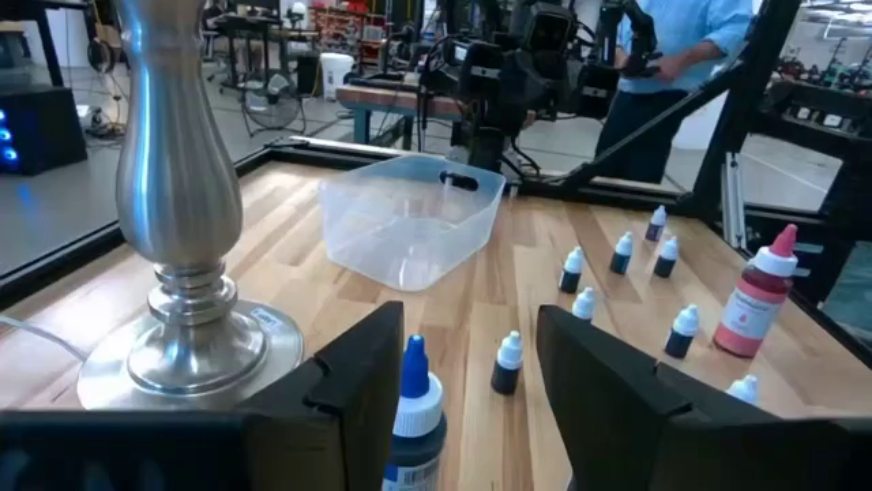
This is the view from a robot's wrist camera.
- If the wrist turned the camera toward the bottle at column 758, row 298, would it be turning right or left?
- right
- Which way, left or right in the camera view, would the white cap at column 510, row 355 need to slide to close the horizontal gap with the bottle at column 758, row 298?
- right
